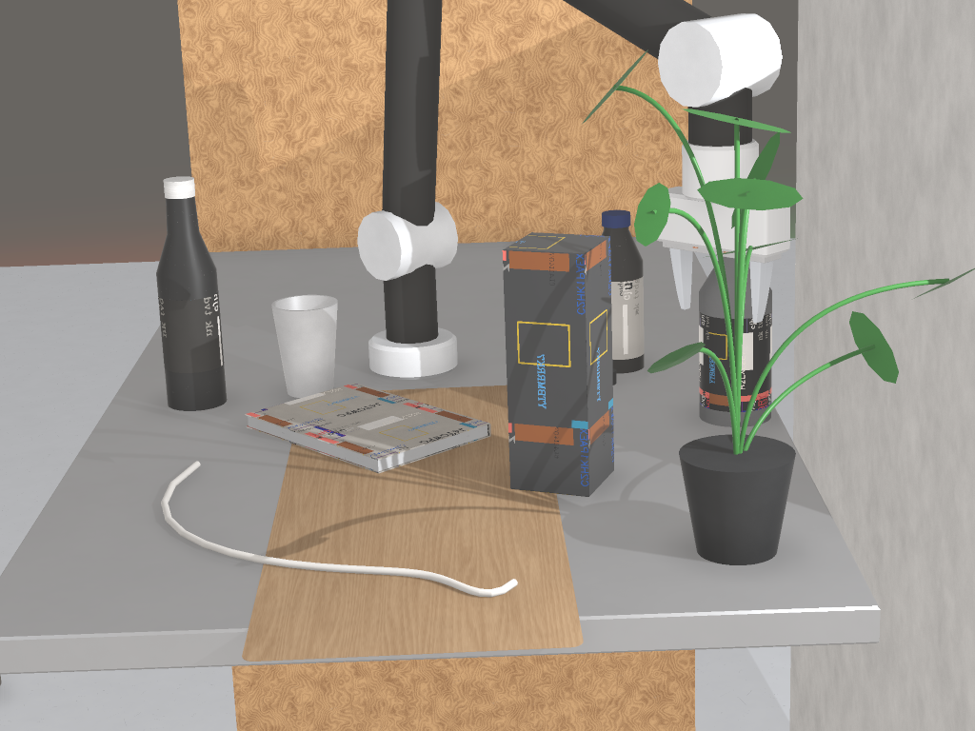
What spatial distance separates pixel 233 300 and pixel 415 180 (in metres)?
0.487

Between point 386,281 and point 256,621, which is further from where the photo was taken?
point 386,281

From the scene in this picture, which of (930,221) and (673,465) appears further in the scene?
(930,221)

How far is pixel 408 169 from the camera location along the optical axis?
187.2cm

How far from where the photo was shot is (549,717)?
2.760 metres

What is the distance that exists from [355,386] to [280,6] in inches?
31.45

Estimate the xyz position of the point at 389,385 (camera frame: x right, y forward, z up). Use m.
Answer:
(-0.102, 1.911, -0.020)

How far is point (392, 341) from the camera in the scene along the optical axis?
194.0cm

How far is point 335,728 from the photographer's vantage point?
9.066ft

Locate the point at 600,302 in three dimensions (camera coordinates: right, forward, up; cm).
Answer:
(9.6, 155.8, 5.4)

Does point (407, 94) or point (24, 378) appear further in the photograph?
point (24, 378)

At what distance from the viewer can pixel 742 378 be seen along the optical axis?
1.723 metres

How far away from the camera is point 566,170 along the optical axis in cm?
252.8

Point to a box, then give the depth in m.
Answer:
(559,362), 1.544 m

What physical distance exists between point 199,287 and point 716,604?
2.300ft

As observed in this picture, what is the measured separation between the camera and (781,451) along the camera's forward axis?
142.1 cm

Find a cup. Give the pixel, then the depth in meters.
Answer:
[307, 342], 1.851 meters

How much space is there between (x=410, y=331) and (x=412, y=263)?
0.254ft

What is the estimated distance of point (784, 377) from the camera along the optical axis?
4.644 metres
